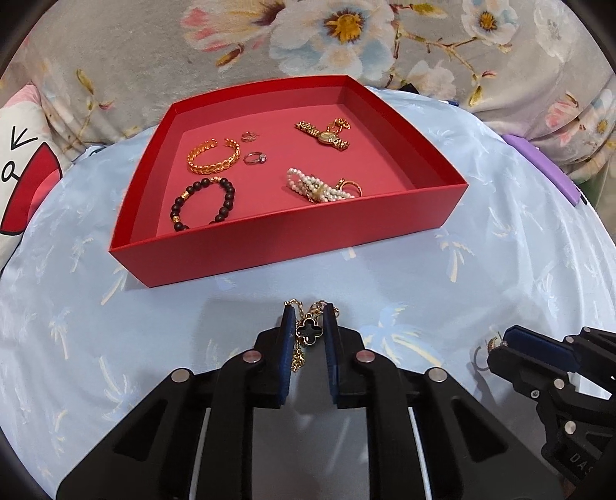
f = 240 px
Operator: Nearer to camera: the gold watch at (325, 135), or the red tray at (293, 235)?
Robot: The red tray.
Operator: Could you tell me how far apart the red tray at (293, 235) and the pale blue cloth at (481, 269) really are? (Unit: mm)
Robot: Roughly 150 mm.
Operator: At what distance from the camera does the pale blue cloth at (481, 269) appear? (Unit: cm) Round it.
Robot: Roughly 15 cm.
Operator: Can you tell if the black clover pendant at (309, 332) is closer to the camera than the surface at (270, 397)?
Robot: No.
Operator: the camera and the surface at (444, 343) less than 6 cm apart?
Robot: No.
